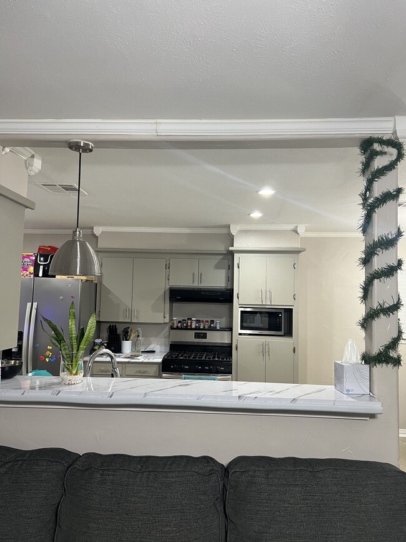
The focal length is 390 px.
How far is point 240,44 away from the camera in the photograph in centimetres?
143

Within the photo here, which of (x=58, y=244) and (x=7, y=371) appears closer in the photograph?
(x=7, y=371)

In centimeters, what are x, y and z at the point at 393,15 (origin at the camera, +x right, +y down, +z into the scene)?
(63, -84, 128)

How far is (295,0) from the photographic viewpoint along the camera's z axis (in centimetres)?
122

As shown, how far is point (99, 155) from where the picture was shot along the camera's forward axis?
2.67m

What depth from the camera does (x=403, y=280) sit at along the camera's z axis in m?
5.18

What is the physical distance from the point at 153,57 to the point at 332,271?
4294 millimetres

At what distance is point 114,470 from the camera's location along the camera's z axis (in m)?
1.41

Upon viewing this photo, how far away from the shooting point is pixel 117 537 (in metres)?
1.27

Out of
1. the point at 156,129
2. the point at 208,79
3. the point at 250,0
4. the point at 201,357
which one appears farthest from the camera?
the point at 201,357

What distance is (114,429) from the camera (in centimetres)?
194

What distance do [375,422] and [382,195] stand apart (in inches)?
43.9

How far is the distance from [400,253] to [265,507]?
464 centimetres

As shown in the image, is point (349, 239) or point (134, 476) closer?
point (134, 476)

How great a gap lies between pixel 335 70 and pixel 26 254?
4.31 m

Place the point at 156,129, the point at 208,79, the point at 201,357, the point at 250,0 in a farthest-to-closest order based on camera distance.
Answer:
the point at 201,357 → the point at 156,129 → the point at 208,79 → the point at 250,0

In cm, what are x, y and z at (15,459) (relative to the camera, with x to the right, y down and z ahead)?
(-72, 73, 149)

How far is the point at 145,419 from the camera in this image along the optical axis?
1.93 m

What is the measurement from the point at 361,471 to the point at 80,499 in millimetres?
1008

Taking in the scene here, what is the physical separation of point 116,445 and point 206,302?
11.5 ft

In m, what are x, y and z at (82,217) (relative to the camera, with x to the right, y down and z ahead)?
(-1.47, -0.66, 4.74)

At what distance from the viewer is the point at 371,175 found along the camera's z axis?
6.57 feet

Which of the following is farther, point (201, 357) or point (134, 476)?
point (201, 357)
